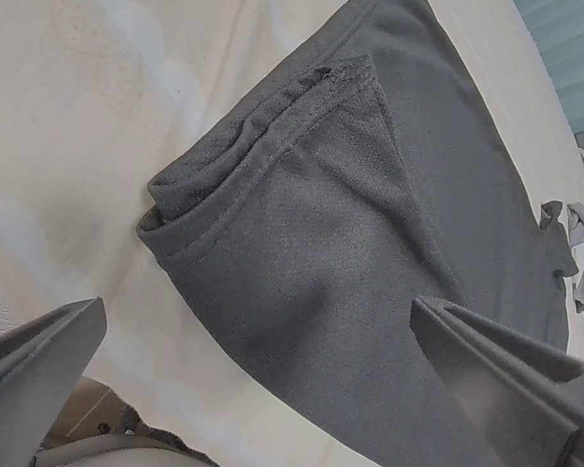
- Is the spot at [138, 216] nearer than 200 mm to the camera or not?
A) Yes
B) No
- A)
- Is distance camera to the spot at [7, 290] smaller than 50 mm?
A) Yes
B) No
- B)
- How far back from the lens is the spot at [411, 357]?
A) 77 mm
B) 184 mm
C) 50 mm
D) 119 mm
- B)
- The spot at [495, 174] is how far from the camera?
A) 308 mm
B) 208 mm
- A)
